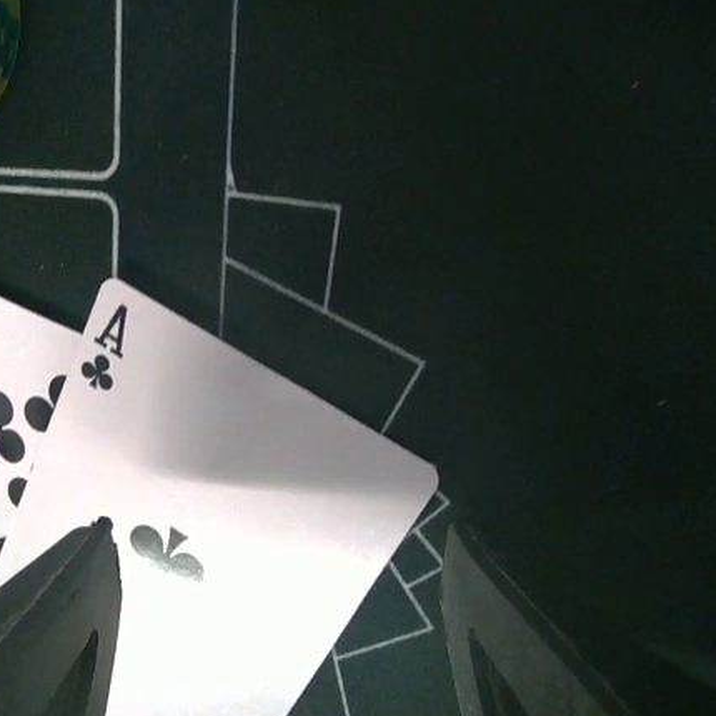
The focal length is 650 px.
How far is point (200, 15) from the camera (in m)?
0.098
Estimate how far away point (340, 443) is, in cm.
10.0
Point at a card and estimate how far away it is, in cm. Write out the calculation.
Position in the image: (257, 505)
Edges: (39, 460), (337, 636)
Apparent size = √((337 - 39)² + (636 - 460)²) = 346 px
Physical size ≈ 6.2 cm
Depth = focal length · physical size / apparent size = 650 · 6.2 / 346 = 11.6 cm
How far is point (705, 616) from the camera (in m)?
0.086
